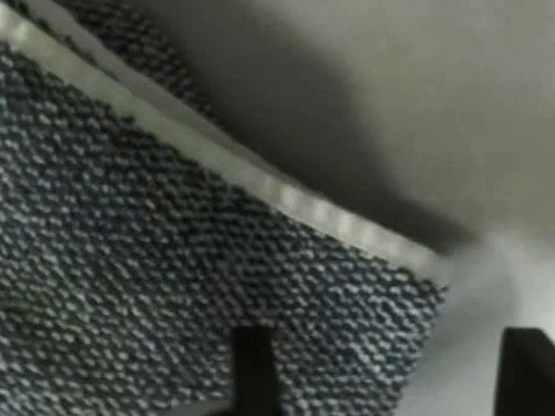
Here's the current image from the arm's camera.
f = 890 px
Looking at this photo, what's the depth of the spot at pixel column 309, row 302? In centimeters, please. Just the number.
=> 22.0
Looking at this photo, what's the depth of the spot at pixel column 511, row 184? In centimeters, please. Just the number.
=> 23.6
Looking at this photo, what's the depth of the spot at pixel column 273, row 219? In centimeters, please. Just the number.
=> 21.6
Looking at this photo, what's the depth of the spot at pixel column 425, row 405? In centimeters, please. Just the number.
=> 25.2
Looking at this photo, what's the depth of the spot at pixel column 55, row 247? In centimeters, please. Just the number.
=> 21.3
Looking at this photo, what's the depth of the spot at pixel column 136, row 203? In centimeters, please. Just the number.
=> 21.2
